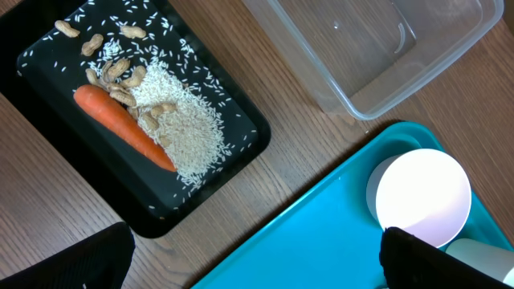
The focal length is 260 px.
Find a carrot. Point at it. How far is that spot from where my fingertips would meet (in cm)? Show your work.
Where the fingertips would meet: pixel (255, 237), depth ~ 9.5 cm
Carrot: pixel (100, 107), depth ~ 27.9 cm
Ahead = object depth - fingertip depth = 27.9 - 9.5 = 18.4 cm
Right of the fingertips ~ -16.9 cm
Down from the fingertips ~ -7.4 cm
Total distance = sqrt(ahead**2 + right**2 + down**2) = sqrt(18.4**2 + (-16.9)**2 + (-7.4)**2) = 26.1 cm
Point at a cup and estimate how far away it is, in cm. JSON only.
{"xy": [418, 189], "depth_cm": 33.2}
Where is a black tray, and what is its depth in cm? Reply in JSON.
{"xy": [100, 156], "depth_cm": 30.5}
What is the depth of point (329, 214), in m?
0.336
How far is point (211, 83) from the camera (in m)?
0.314
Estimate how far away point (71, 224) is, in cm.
30.9
